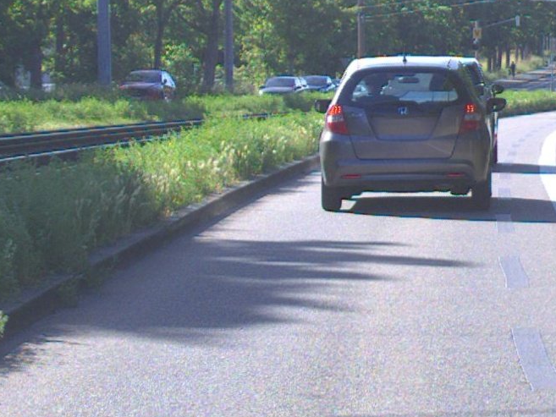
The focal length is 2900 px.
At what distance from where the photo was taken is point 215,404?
12504mm

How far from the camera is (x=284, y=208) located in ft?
92.4

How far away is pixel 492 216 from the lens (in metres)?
26.5

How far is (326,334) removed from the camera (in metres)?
15.6

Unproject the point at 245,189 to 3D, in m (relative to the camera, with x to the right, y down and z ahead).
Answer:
(-0.32, -0.19, 28.85)

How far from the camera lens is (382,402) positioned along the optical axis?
41.1ft

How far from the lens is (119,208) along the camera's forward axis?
2084 centimetres

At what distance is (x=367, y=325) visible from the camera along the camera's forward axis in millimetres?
16079

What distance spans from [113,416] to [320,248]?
10.6 metres

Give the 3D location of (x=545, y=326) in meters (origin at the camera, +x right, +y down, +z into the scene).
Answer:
(1.48, 0.65, 16.02)

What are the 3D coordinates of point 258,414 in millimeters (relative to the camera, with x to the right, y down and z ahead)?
(-79, 845, 12103)

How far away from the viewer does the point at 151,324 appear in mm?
16278

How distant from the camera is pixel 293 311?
1685cm

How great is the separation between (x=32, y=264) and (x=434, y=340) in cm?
281

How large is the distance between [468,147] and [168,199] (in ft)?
15.0

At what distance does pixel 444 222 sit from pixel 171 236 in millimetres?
4289

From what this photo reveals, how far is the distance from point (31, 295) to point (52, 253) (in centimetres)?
119

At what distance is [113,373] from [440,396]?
1.79m
